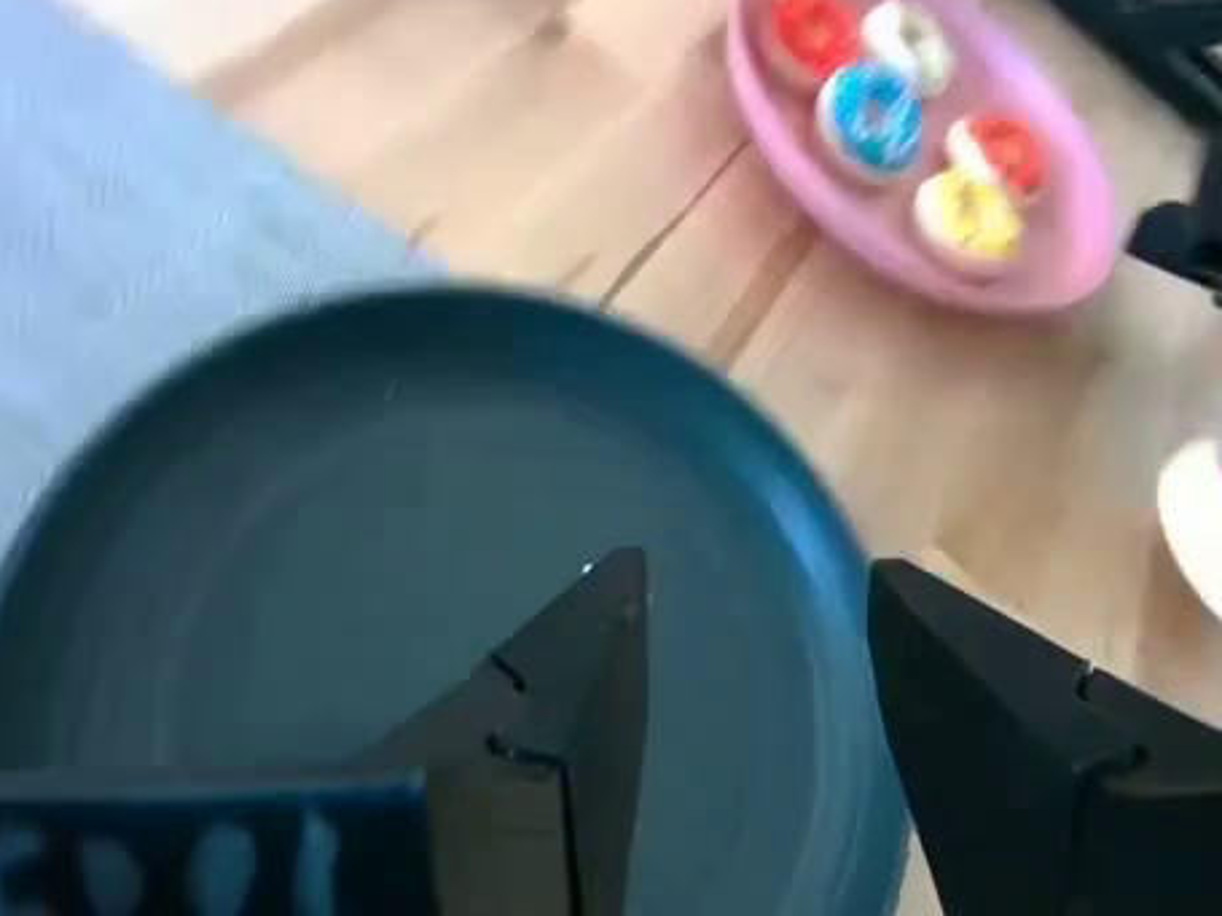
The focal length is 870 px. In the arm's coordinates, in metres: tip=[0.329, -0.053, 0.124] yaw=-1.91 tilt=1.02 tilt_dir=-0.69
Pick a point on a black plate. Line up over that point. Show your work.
Black plate: at (371, 476)
Going straight down, the gripper lands at: (485, 770)
Gap right in the image ≈ -0.039 m
Gap up in the image ≈ 0.062 m
Image right, in the arm's axes = (cos(yaw), sin(yaw)) = (cos(-1.91), sin(-1.91)) = (-0.333, -0.943)
Image up, in the arm's axes = (-sin(yaw), cos(yaw)) = (0.943, -0.333)
Move = gap right · image right + gap up · image up = -0.039 · (-0.333, -0.943) + 0.062 · (0.943, -0.333) = (0.071, 0.016) m
Goal = tip + move = (0.329, -0.053) + (0.071, 0.016) = (0.400, -0.037) m
Length of the move = √(0.071² + 0.016²) = 0.073 m
Lined up before moving (within 0.02 m)? 0.073 ≥ 0.02, so no
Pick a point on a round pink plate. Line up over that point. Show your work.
Round pink plate: at (1070, 245)
Going straight down, the gripper lands at: (485, 770)
Gap right in the image ≈ 0.221 m
Gap up in the image ≈ 0.238 m
Image right, in the arm's axes = (cos(yaw), sin(yaw)) = (cos(-1.91), sin(-1.91)) = (-0.333, -0.943)
Image up, in the arm's axes = (-sin(yaw), cos(yaw)) = (0.943, -0.333)
Move = gap right · image right + gap up · image up = 0.221 · (-0.333, -0.943) + 0.238 · (0.943, -0.333) = (0.151, -0.288) m
Goal = tip + move = (0.329, -0.053) + (0.151, -0.288) = (0.480, -0.341) m
Length of the move = √(0.151² + (-0.288)²) = 0.325 m
Lined up before moving (within 0.02 m)? 0.325 ≥ 0.02, so no
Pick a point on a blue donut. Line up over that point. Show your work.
Blue donut: at (874, 95)
Going straight down, the gripper lands at: (485, 770)
Gap right in the image ≈ 0.114 m
Gap up in the image ≈ 0.269 m
Image right, in the arm's axes = (cos(yaw), sin(yaw)) = (cos(-1.91), sin(-1.91)) = (-0.333, -0.943)
Image up, in the arm's axes = (-sin(yaw), cos(yaw)) = (0.943, -0.333)
Move = gap right · image right + gap up · image up = 0.114 · (-0.333, -0.943) + 0.269 · (0.943, -0.333) = (0.216, -0.197) m
Goal = tip + move = (0.329, -0.053) + (0.216, -0.197) = (0.545, -0.250) m
Length of the move = √(0.216² + (-0.197)²) = 0.292 m
Lined up before moving (within 0.02 m)? 0.292 ≥ 0.02, so no
